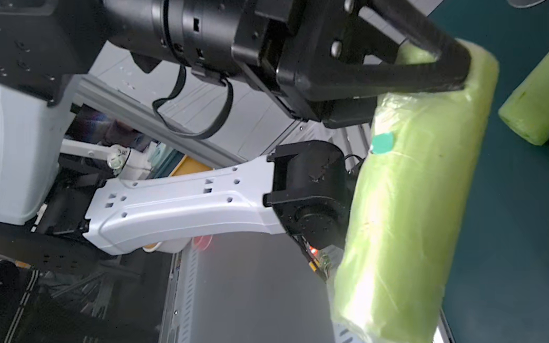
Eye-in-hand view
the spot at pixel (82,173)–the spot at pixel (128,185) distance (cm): 5.1
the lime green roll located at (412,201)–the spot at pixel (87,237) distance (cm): 32.4
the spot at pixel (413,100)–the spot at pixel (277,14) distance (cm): 7.0
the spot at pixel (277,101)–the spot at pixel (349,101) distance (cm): 4.5
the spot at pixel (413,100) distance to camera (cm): 15.6
